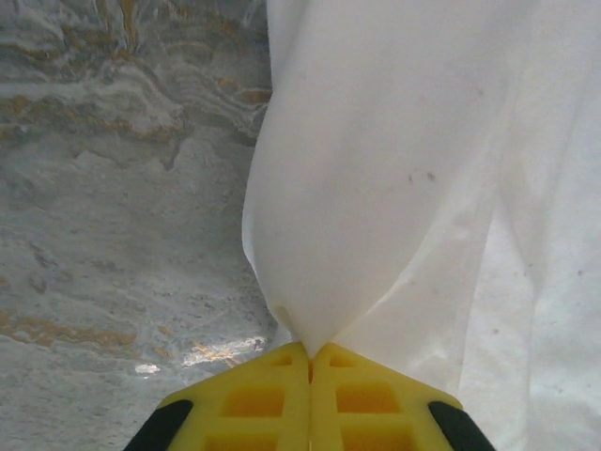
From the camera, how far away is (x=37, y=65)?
0.120 m

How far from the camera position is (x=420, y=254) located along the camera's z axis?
157 mm

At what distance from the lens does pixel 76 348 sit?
0.137 meters

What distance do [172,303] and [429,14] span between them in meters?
0.148

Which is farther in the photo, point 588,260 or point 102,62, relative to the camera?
point 588,260

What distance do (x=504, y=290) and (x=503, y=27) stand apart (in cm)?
10.9

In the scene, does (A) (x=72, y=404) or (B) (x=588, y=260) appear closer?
(A) (x=72, y=404)

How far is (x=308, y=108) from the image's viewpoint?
0.135 m

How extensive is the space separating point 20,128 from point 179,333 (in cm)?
9.1

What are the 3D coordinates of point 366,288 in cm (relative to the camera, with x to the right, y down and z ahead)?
(2.5, 2.6, 15.3)

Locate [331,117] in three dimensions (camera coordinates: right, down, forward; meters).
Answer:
(0.010, -0.040, 0.138)

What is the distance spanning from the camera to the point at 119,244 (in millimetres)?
134

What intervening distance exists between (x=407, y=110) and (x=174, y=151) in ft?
0.296

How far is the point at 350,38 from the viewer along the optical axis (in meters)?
0.134

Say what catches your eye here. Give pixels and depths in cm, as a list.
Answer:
- cream-white t-shirt (394, 169): 14.8 cm

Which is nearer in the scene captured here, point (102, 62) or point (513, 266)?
point (102, 62)

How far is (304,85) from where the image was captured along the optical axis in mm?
133

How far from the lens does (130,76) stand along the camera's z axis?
0.126m
